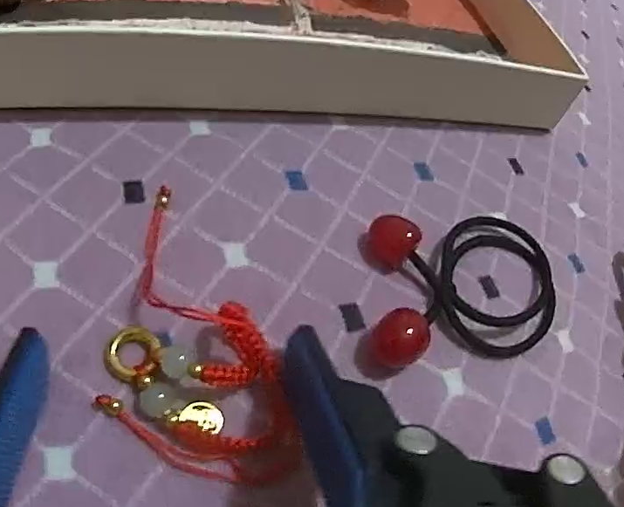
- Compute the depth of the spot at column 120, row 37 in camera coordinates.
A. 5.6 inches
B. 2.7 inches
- A. 5.6 inches
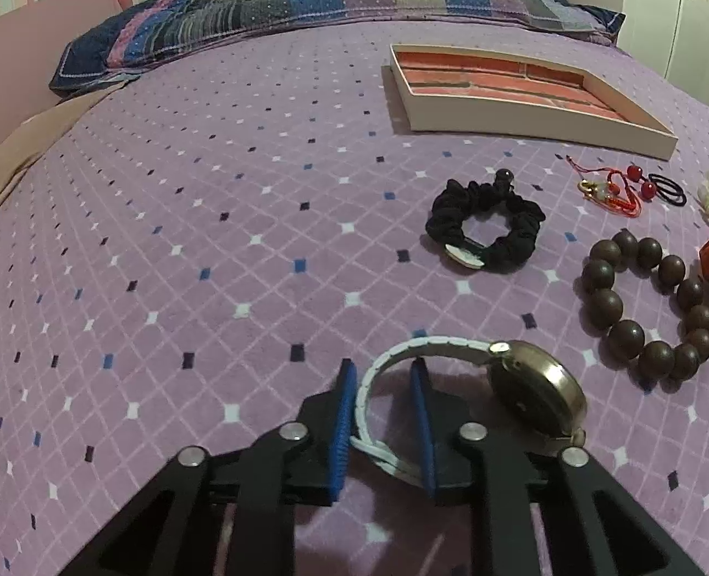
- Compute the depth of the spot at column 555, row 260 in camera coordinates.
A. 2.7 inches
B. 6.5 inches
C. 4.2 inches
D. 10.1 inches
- B. 6.5 inches
